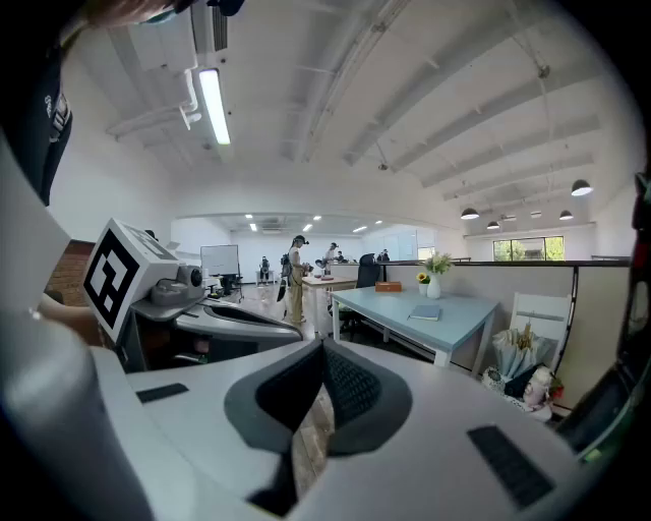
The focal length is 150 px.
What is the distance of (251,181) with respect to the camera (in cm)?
277.6

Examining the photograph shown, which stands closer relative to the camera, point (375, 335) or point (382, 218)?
point (375, 335)

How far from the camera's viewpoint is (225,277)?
12.814ft

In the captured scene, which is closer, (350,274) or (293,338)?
(293,338)

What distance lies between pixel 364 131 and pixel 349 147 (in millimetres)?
535

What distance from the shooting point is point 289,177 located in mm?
3031

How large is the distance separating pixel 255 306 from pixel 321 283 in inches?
82.25

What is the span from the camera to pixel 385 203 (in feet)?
12.495

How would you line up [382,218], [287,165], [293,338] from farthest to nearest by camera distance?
[382,218], [287,165], [293,338]

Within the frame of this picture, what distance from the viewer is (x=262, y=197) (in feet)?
9.398

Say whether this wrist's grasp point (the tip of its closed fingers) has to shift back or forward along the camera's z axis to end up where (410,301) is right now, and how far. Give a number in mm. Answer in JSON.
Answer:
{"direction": "forward", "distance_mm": 895}

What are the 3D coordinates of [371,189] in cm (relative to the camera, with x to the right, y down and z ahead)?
(122.7, -192.1, 368.2)

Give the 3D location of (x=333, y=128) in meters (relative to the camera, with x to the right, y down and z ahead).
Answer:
(0.158, -2.512, 2.318)

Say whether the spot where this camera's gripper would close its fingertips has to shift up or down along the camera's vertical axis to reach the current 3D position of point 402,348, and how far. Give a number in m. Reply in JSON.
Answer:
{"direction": "down", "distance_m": 0.972}

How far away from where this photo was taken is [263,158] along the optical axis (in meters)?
2.834

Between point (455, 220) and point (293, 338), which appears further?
point (455, 220)

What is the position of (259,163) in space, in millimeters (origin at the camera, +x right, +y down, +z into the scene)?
(-1389, -2150, 2811)

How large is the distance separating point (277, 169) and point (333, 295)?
2989 millimetres

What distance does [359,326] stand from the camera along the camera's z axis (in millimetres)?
2030

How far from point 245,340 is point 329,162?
4.077 metres

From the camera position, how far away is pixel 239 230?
4902 mm

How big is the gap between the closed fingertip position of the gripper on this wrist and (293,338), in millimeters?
19

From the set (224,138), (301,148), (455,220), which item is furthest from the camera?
(455,220)

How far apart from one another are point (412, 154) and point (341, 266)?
3357 millimetres

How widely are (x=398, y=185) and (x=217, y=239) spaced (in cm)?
586.9

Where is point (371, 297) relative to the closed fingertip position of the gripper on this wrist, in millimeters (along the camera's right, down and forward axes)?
(393, 228, 1104)

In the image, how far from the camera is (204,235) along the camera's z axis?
380.2 centimetres
